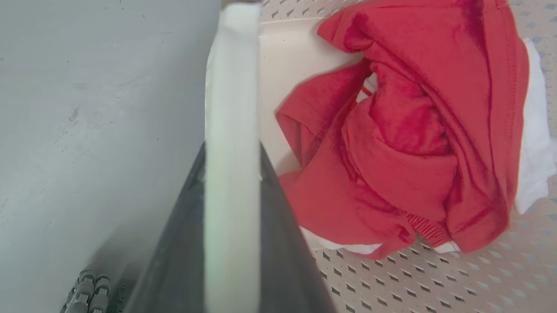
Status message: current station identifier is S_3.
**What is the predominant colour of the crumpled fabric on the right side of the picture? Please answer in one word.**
Red

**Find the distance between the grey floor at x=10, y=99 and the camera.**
Close to 21.4 centimetres.

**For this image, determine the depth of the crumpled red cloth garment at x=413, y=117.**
Somewhere near 22.0 centimetres.

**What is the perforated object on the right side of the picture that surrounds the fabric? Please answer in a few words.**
A pale perforated basket

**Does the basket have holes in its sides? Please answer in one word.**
Yes

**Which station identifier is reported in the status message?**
The reported station identifier is S_3.

